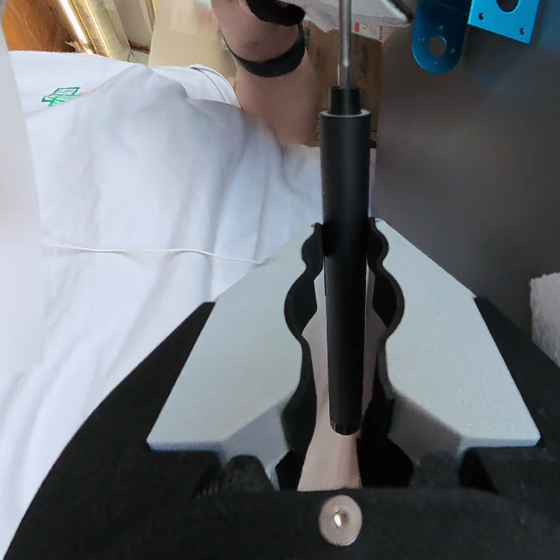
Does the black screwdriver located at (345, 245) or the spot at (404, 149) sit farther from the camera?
spot at (404, 149)
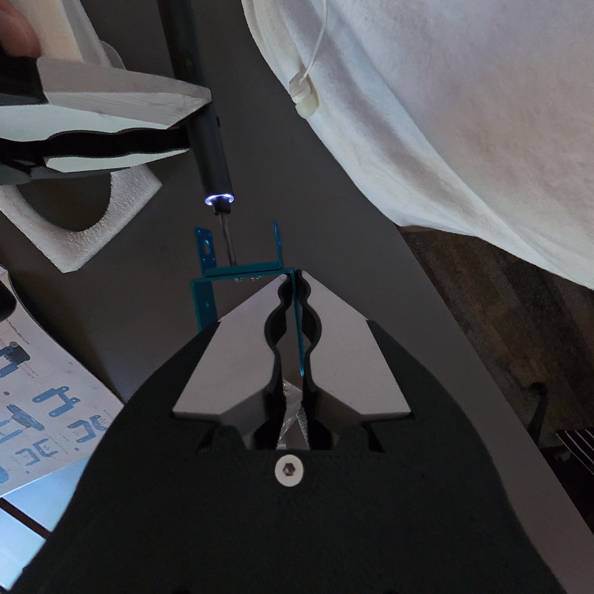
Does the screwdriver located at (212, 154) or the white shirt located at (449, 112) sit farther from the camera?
screwdriver
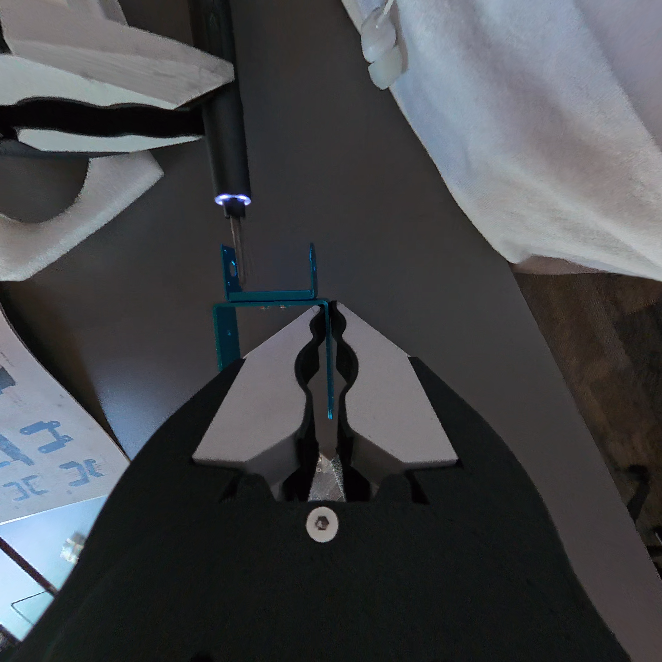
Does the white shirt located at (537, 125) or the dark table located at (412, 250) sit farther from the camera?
dark table
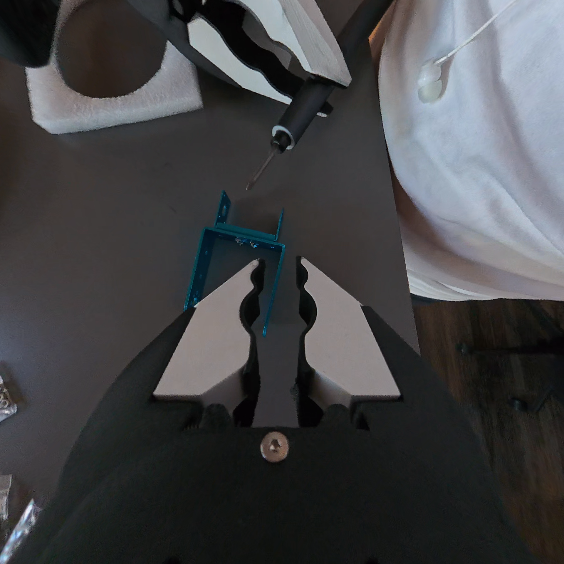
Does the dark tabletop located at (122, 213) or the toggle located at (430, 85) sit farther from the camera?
dark tabletop
